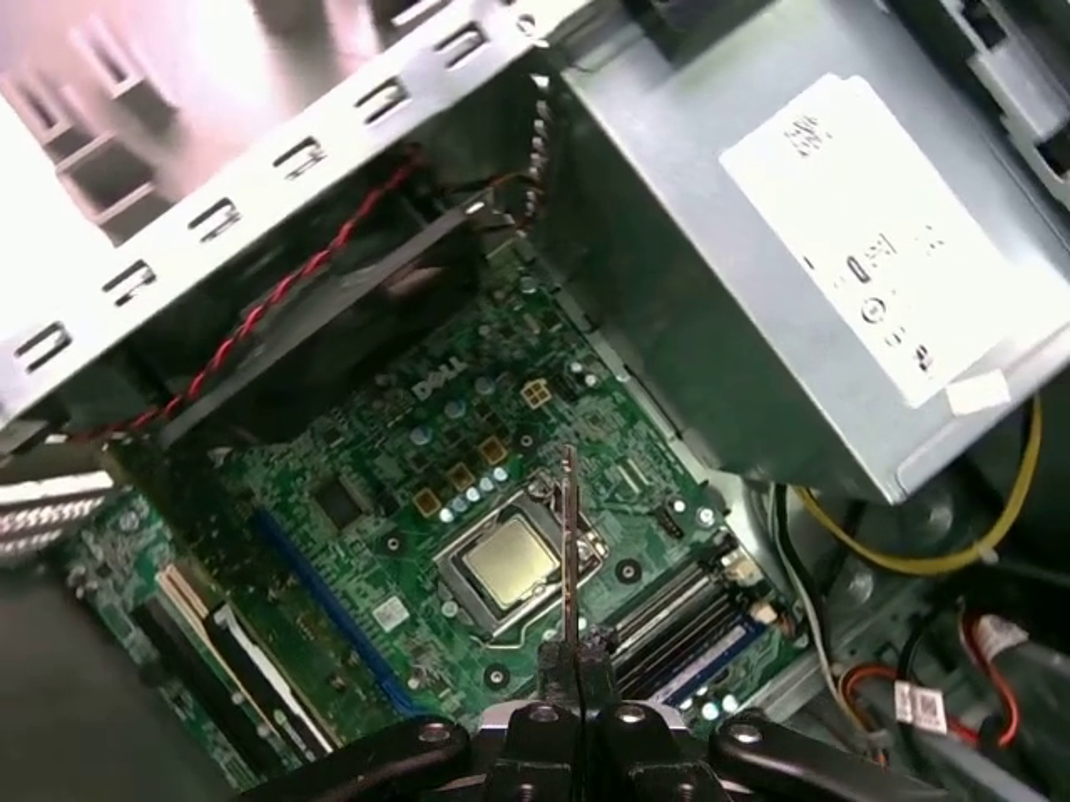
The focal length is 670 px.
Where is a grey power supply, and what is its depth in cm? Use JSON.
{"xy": [803, 251], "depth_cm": 16.2}
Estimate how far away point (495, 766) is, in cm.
9.6
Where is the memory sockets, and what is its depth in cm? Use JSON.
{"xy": [677, 610], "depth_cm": 29.4}
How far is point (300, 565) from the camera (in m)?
0.281
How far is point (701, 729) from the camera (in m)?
0.290
